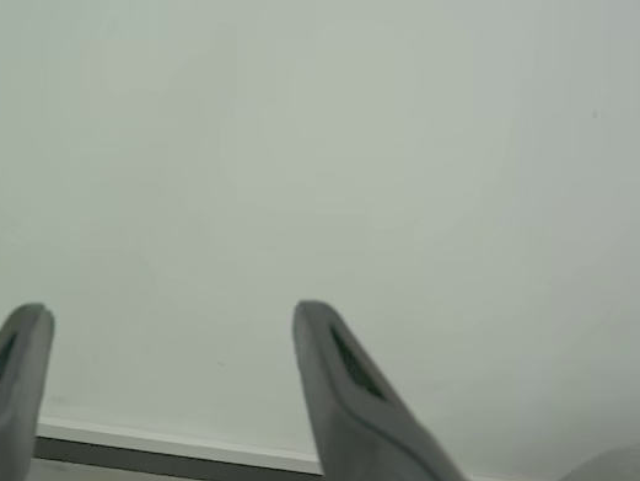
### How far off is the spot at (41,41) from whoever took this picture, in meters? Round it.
Estimated at 0.55 m.

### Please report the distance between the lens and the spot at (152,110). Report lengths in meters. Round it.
Approximately 0.61 m.

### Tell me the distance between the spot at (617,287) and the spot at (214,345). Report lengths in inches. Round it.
Estimated: 21 in.

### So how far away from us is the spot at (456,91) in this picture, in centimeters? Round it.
I'd say 71 cm.

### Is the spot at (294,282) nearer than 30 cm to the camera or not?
no

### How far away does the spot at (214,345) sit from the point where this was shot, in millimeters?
743 mm, roughly.

